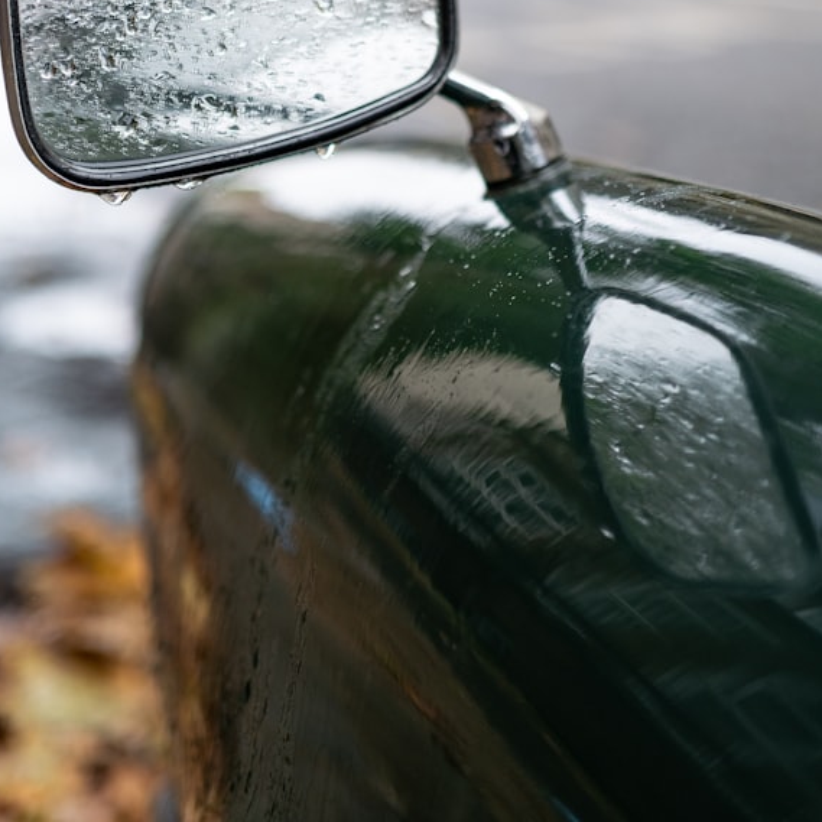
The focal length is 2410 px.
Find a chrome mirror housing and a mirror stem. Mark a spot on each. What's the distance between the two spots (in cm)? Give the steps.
Chrome mirror housing: pixel (217, 13), depth ≈ 78.2 cm
Mirror stem: pixel (503, 130), depth ≈ 79.9 cm
Difference across the image ≈ 9.8 cm
Depth difference = 79.9 - 78.2 = 1.7 cm
Distance = √(difference across the image² + depth difference²) = √(9.8² + 1.7²) = 9.9 cm
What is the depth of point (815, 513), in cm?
70.6
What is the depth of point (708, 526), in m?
0.710
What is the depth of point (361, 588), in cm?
74.9
